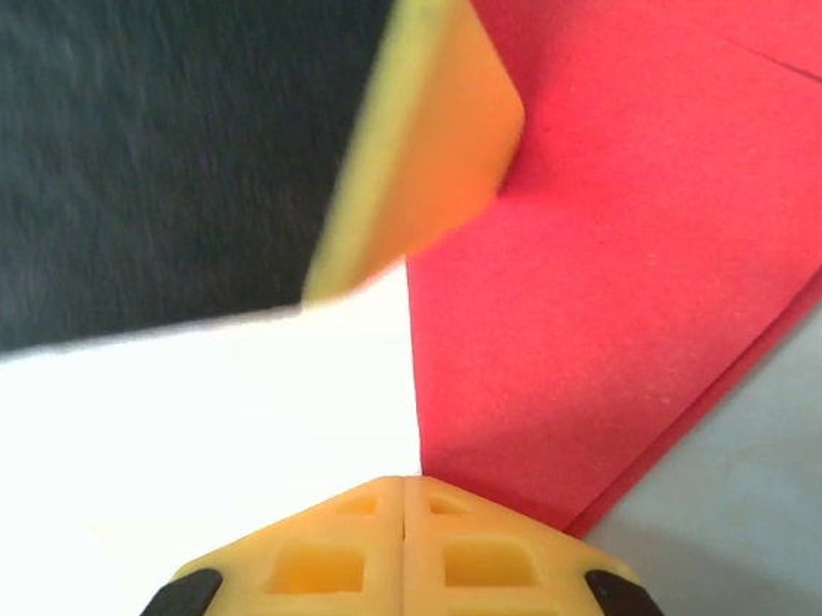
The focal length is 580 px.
Operator: Tell me the sideways offset of the paper located at (x=596, y=252) relative to the end effector.
a) 0.025 metres to the right
b) 0.025 metres to the left
Robot: a
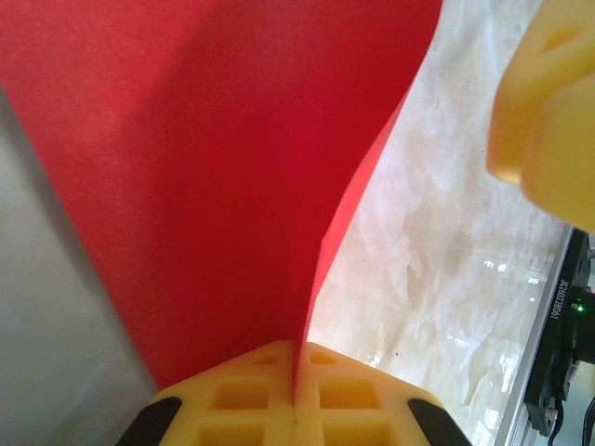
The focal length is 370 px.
Operator: Tell me the sideways offset of the sheet located at (x=186, y=167) relative to the end effector.
a) 0.023 metres to the left
b) 0.023 metres to the right
Robot: a
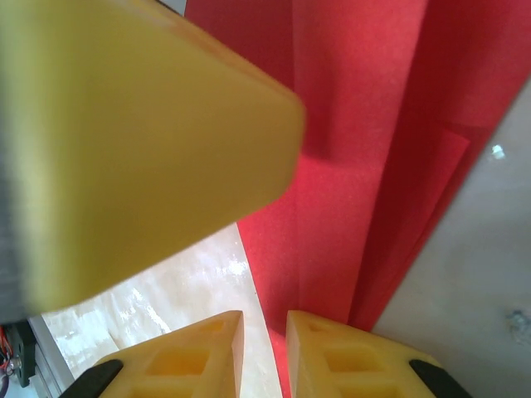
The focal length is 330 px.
Operator: Tell me the sideways offset of the folded red layers located at (x=374, y=165) relative to the end effector.
a) 0.024 metres to the right
b) 0.024 metres to the left
Robot: a
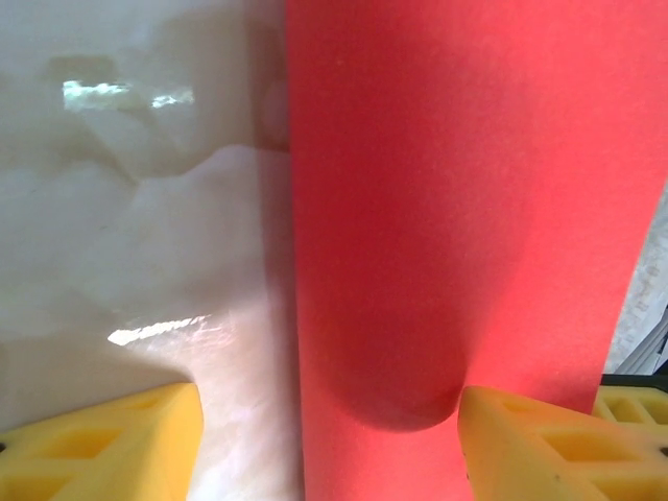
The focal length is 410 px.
Operator: Tell me the sideways offset of the paper located at (x=449, y=209) relative to the end effector.
a) 0.022 metres to the left
b) 0.022 metres to the right
Robot: b
